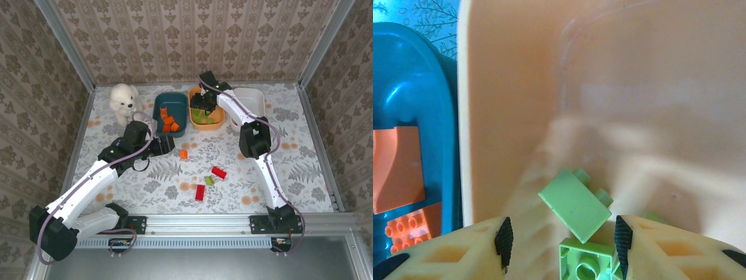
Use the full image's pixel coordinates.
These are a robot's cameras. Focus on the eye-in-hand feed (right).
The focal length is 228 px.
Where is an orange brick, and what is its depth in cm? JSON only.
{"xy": [396, 175], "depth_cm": 17.5}
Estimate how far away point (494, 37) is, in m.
0.095
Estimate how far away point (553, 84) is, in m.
0.131
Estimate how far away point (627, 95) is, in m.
0.124
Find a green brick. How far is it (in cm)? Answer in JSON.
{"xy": [586, 265], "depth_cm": 12.9}
